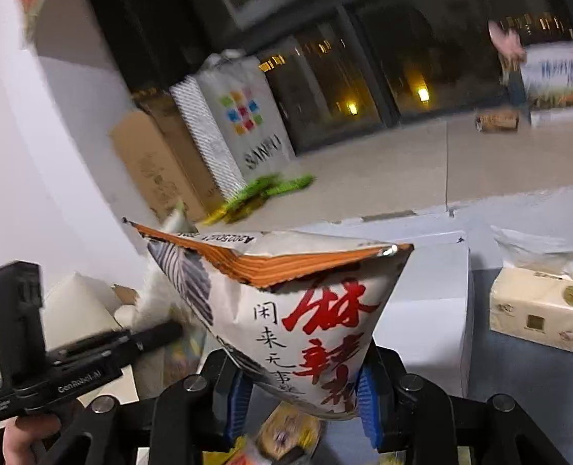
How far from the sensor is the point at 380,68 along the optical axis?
32.61 inches

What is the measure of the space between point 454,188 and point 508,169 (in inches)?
4.23

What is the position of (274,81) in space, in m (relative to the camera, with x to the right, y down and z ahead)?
(-0.048, -0.534, 1.018)

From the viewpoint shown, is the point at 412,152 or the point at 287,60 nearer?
the point at 412,152

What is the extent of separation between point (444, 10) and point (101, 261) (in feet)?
5.100

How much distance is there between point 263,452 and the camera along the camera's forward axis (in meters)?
0.315

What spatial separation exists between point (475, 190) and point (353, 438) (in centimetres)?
38.5

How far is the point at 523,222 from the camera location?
356 mm

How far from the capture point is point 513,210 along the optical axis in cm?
35.8

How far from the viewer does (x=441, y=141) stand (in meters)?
0.641

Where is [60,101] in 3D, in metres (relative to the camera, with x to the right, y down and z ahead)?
(-0.729, -0.427, 0.745)

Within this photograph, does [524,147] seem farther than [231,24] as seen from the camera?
No

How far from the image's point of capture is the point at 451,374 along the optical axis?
22.0cm

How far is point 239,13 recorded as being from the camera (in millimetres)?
1113

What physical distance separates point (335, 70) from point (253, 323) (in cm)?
100.0

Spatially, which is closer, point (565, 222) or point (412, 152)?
point (565, 222)

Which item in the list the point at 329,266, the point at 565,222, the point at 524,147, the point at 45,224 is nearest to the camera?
the point at 329,266

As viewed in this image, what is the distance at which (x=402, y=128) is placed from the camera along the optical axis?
85.9cm

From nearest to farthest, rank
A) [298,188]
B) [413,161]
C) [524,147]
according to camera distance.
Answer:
1. [524,147]
2. [413,161]
3. [298,188]

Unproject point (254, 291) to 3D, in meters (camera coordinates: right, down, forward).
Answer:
(-0.008, 0.014, 0.073)

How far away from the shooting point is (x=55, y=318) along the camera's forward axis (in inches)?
39.27

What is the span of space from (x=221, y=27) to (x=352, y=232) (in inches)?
49.12

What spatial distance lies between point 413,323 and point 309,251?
38.7 centimetres
